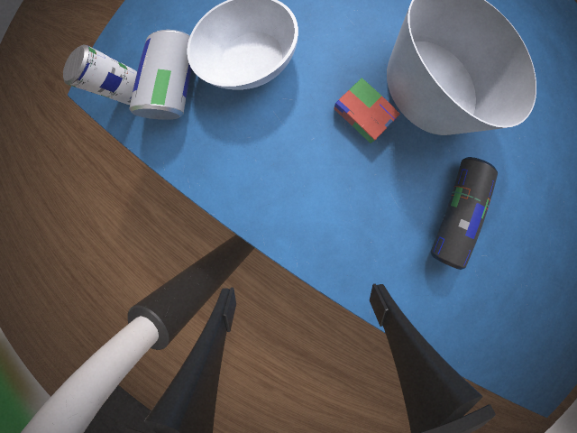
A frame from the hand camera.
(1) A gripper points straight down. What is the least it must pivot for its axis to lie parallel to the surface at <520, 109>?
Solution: 4 deg
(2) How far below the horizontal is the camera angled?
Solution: 80 deg
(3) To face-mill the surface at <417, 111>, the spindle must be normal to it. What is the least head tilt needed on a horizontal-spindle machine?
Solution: 5 deg
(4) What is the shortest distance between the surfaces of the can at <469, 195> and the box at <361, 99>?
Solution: 10.0 cm
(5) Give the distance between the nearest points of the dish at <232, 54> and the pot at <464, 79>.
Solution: 10.7 cm
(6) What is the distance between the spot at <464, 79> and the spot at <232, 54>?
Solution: 32.8 cm
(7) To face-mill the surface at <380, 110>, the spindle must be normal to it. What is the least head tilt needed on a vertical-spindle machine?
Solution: 0 deg
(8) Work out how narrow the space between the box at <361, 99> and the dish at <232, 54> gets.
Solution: 7.0 cm
